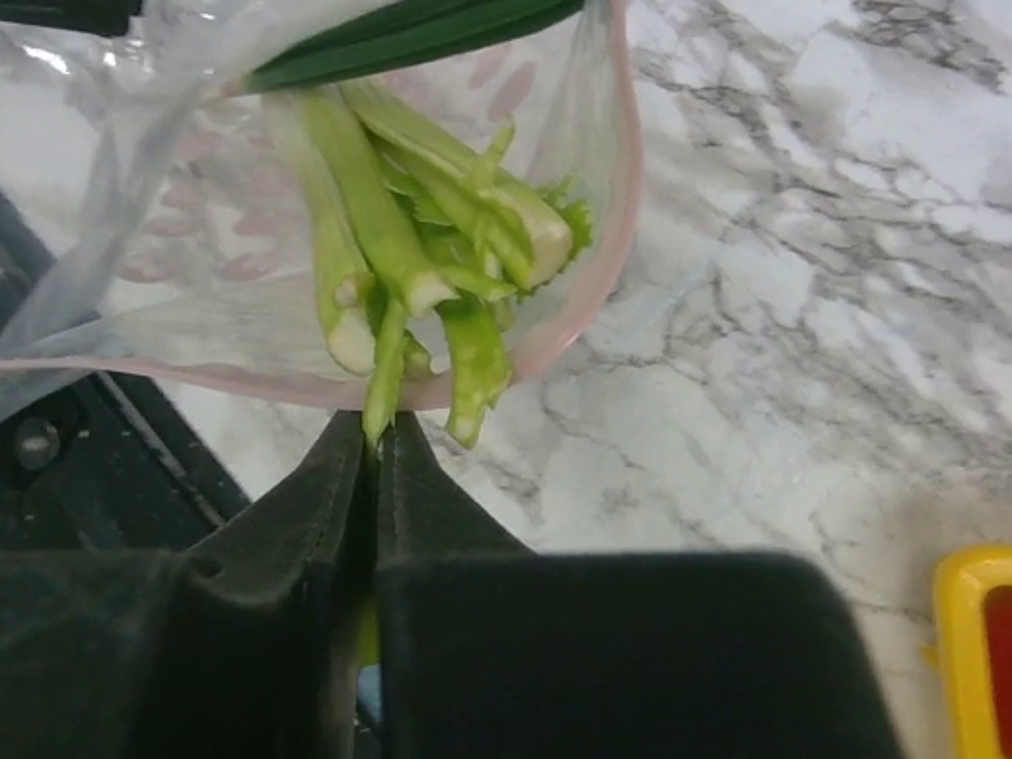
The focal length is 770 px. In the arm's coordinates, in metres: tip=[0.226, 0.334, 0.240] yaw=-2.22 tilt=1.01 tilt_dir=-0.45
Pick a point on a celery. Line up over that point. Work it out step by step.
Celery: pixel (405, 228)
Spot straight below the gripper: (540, 407)
Error right in the picture ~ 0.002 m
Error up in the picture ~ 0.040 m
Picture right, in the arm's axes = (cos(yaw), sin(yaw)) = (cos(-2.22), sin(-2.22)) = (-0.605, -0.797)
Picture up, in the arm's axes = (-sin(yaw), cos(yaw)) = (0.797, -0.605)
Move = error right * picture right + error up * picture up = 0.002 * (-0.605, -0.797) + 0.040 * (0.797, -0.605) = (0.031, -0.026) m
Goal = tip + move = (0.226, 0.334) + (0.031, -0.026) = (0.257, 0.308) m
Distance to move = sqrt(0.031**2 + (-0.026)**2) = 0.040 m
Lined up already (within 0.02 m)? 0.040 >= 0.02, so no
